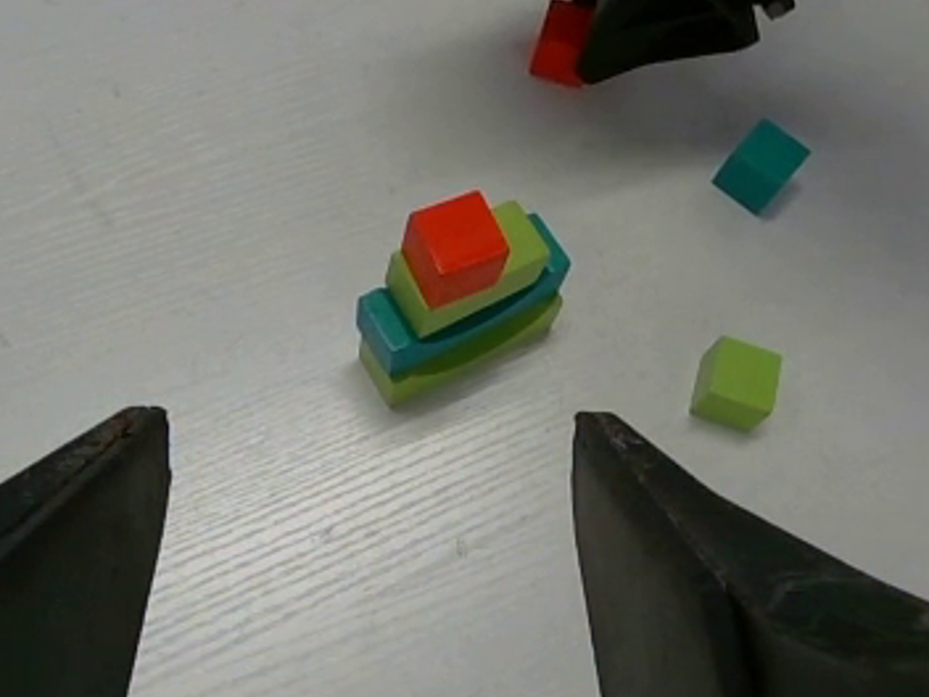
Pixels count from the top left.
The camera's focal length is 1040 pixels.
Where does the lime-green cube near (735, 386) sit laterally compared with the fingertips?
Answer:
Right 13.0 centimetres
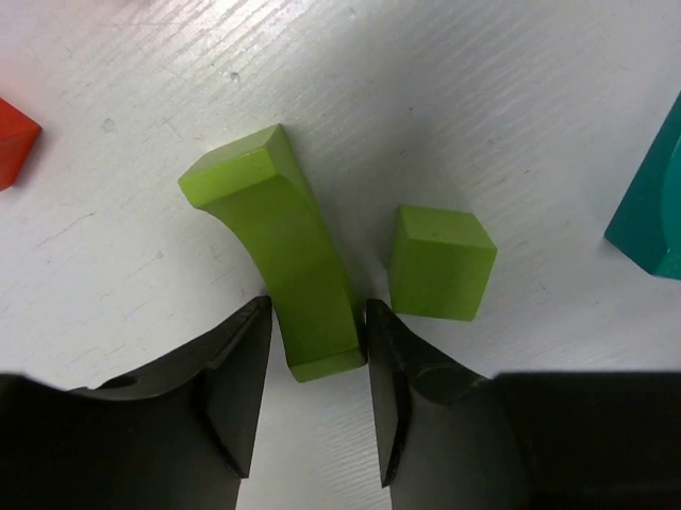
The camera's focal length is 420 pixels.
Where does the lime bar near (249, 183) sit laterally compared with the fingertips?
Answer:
Left 1.6 centimetres
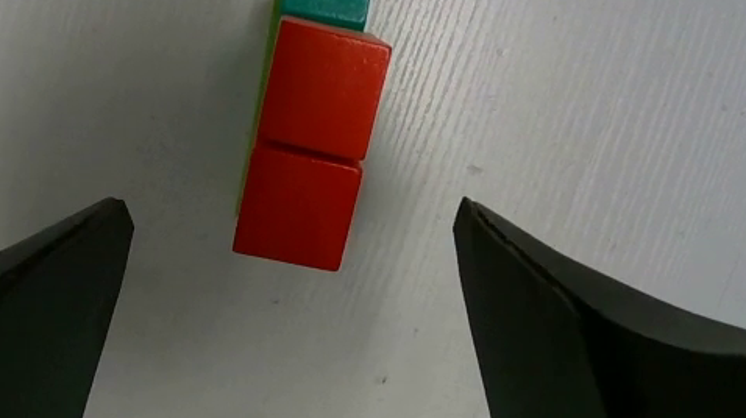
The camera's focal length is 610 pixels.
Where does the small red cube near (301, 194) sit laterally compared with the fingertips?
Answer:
Right 0.3 centimetres
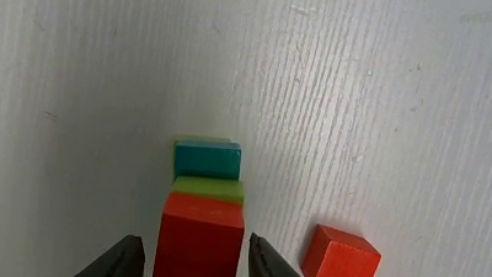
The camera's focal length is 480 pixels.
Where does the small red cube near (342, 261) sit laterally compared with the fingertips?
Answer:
Right 6.2 centimetres
